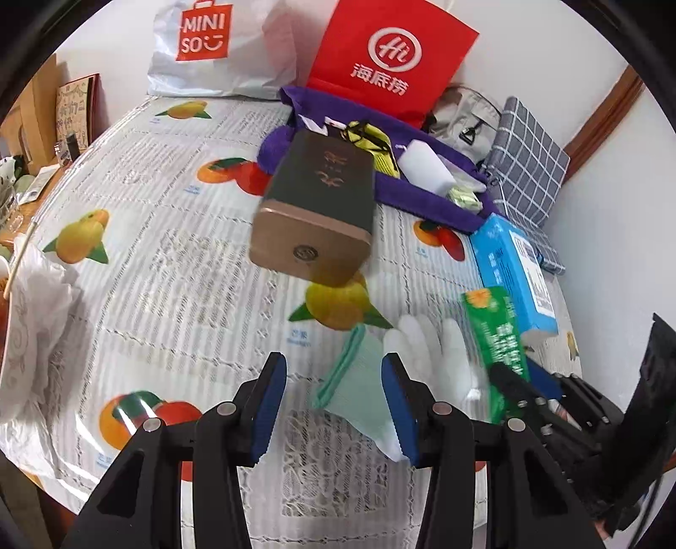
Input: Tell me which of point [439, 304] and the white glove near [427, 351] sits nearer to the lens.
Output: white glove near [427, 351]
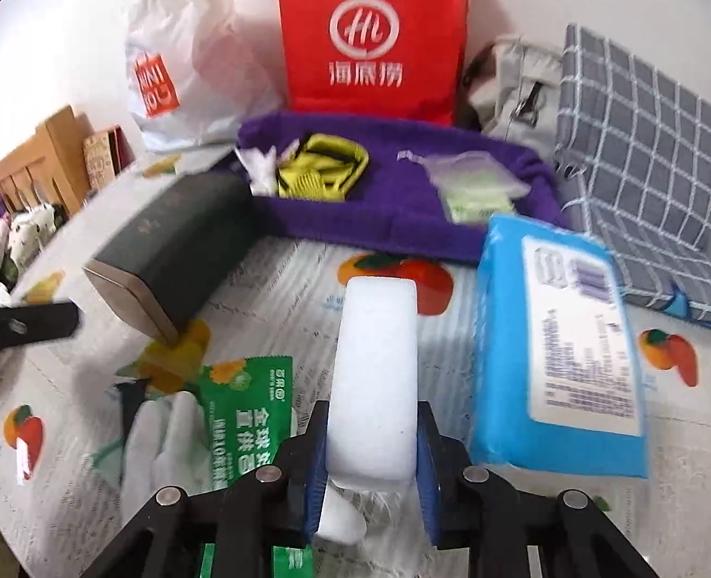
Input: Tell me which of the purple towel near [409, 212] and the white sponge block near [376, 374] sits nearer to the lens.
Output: white sponge block
